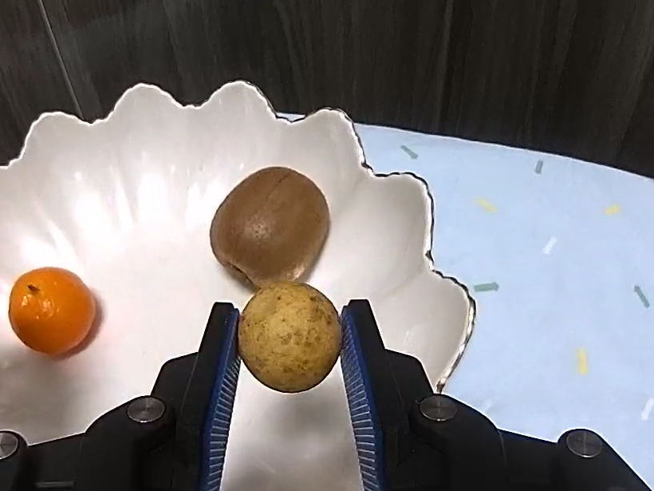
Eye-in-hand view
Input: Depth-wise, which is further back, the scalloped white bowl or the small yellowish speckled round fruit at (x=288, y=330)?
Output: The scalloped white bowl
Input: How wide is the kiwi at (x=270, y=226), for grasping purposes? Roughly is fine.
Output: 5 cm
Input: Estimate the distance that separates the kiwi at (x=270, y=226) and the scalloped white bowl at (x=115, y=200). Roughly is fine.
Output: 11 cm
